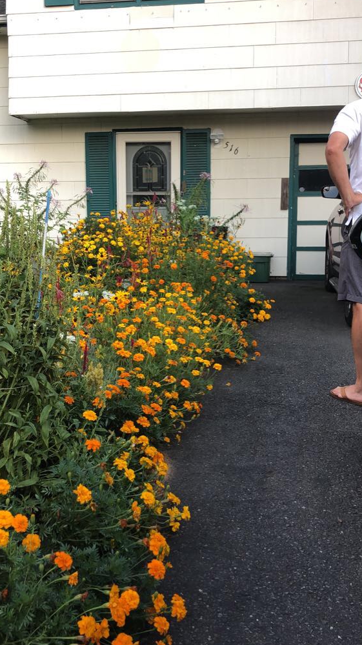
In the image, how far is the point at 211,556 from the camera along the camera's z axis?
2.60 m

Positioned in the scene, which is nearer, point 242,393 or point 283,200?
point 242,393

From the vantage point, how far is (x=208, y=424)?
4109mm

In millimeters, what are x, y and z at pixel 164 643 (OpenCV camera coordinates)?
(-50, 948, 1949)

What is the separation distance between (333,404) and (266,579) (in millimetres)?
2182

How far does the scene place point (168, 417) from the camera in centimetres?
380

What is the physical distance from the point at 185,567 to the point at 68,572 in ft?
2.11

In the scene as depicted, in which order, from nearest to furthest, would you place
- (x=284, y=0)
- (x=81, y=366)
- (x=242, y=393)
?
(x=81, y=366)
(x=242, y=393)
(x=284, y=0)

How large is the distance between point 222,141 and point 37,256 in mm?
7929

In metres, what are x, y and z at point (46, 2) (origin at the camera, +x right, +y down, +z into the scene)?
(-1.99, -4.74, 9.90)

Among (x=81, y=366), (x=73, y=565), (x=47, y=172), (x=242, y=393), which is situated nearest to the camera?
(x=73, y=565)

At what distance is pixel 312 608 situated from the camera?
2.27 m

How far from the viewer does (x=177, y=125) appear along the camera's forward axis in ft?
34.3

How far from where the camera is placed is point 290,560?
8.43ft

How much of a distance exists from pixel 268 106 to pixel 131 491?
313 inches

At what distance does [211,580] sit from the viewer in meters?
2.43

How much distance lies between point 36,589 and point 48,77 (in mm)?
9426

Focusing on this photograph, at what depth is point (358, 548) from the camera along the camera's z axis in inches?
105

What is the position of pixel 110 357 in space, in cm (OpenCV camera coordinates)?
(-40, 19, 373)

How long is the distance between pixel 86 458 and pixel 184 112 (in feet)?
27.4

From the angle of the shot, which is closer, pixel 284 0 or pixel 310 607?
pixel 310 607

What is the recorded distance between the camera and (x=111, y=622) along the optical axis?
6.84ft
